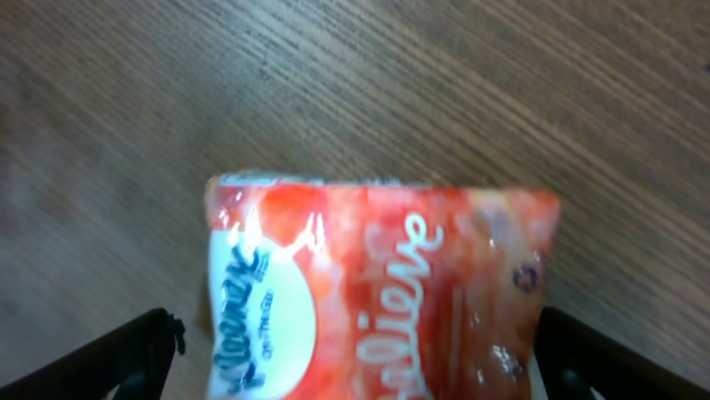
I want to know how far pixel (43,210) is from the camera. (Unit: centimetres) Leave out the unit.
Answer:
10.9
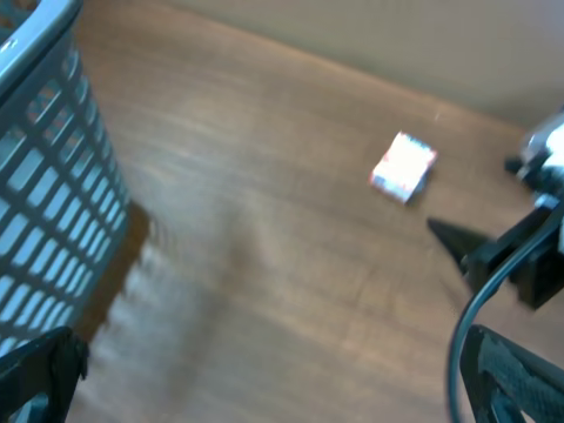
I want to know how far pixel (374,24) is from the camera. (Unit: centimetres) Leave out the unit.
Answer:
51.2
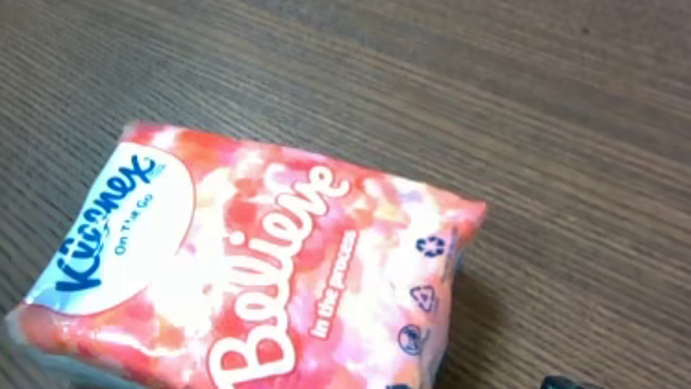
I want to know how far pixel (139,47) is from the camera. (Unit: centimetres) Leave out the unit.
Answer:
17.4
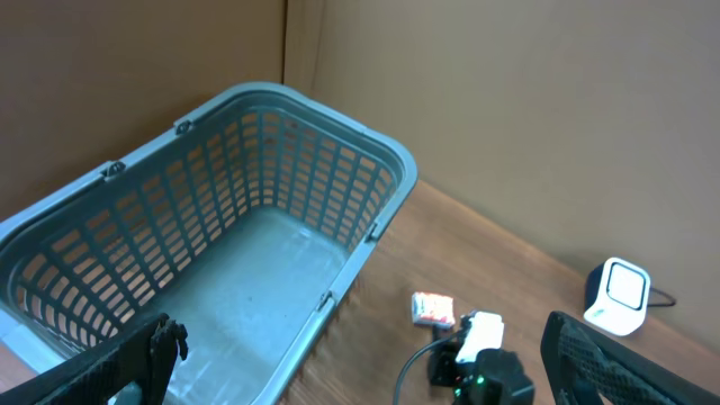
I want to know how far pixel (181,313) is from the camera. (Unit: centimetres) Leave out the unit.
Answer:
55.9
